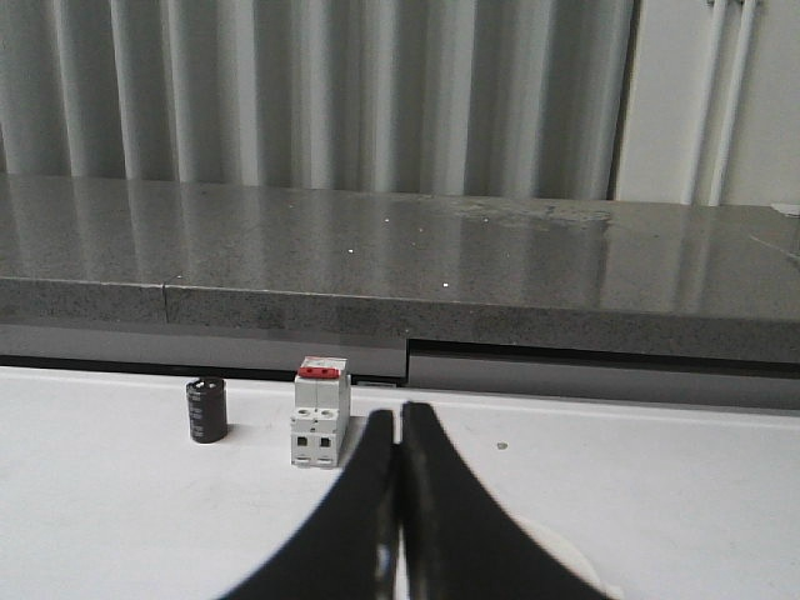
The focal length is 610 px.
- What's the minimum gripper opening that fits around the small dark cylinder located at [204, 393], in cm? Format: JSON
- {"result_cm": 2.8}
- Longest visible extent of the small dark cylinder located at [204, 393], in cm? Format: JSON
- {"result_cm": 5.1}
